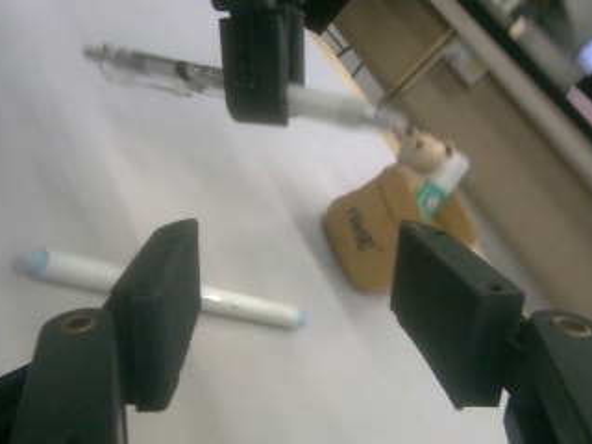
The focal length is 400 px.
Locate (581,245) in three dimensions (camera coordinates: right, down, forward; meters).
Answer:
(0.967, 0.079, 1.453)

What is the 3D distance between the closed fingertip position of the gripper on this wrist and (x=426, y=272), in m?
0.038

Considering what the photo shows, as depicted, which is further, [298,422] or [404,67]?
[404,67]

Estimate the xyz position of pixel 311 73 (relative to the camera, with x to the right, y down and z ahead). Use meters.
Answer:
(0.018, -0.180, 0.488)

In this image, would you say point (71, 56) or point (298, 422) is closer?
point (298, 422)

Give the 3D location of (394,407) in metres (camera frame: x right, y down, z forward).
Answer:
(0.061, 0.116, 0.257)

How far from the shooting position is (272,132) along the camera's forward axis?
35.3 cm

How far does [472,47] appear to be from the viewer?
4.911ft

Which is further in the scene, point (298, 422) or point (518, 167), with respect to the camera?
point (518, 167)

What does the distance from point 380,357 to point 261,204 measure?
0.132 metres

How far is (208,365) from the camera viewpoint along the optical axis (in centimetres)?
19.0

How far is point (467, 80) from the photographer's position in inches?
61.75

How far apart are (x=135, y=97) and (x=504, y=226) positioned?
1623 millimetres

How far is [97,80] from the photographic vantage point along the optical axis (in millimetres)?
251

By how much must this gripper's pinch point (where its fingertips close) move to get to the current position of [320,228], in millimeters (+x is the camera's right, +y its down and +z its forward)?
(20, -1, 204)

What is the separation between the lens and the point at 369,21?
1784 mm

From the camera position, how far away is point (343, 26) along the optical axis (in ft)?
6.120

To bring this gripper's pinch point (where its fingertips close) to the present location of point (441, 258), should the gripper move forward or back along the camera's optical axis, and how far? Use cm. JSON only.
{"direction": "back", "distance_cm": 2.9}

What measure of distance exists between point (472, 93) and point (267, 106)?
5.364 ft

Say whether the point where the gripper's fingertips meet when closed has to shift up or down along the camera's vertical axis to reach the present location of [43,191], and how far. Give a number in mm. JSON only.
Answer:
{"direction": "up", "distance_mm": 21}

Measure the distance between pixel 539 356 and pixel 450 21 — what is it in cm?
173.0

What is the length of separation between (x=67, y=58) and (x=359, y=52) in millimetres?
1776

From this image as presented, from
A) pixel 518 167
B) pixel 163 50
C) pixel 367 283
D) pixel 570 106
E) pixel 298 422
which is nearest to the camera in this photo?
pixel 298 422

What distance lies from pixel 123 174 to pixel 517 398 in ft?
0.694

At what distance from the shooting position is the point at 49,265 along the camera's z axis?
0.516 feet

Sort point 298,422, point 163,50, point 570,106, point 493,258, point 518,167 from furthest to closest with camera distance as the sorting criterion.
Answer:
point 493,258 > point 518,167 > point 570,106 > point 163,50 > point 298,422

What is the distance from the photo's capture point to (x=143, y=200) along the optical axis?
22.2cm
